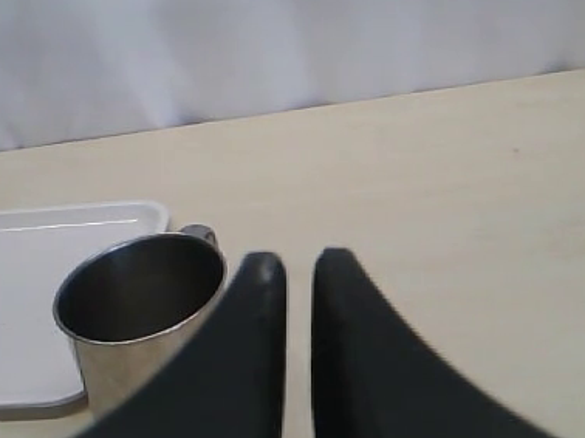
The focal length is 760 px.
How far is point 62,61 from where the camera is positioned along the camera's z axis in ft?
2.24

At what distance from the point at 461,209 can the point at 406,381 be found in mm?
472

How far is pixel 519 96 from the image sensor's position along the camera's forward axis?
68.5 cm

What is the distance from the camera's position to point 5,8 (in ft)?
2.13

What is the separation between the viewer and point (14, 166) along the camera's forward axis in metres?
0.70

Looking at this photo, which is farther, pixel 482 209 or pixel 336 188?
pixel 336 188

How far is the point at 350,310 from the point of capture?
0.318ft

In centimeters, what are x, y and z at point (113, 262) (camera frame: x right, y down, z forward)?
(-9.3, 2.2, 39.9)

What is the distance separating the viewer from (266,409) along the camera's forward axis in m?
0.07

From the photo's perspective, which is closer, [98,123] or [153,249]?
[153,249]

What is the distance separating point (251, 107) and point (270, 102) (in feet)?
0.06

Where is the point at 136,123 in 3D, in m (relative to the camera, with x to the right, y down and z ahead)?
(-0.149, -0.092, 0.724)

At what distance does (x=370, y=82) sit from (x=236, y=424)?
0.67 metres

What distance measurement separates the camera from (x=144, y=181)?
63.6 centimetres

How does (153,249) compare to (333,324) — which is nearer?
(333,324)

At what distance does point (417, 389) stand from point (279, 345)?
1.9 cm

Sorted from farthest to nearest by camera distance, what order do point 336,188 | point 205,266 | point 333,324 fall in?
1. point 336,188
2. point 205,266
3. point 333,324

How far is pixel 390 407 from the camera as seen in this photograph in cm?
7.5

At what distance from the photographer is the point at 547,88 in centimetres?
69.4

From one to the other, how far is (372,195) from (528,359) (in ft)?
0.63

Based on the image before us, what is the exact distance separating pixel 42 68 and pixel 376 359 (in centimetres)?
66.4

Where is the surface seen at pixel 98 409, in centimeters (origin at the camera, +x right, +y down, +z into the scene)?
(-9.2, 9.0, 37.5)

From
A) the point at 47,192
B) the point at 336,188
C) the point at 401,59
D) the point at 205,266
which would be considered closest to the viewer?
the point at 205,266
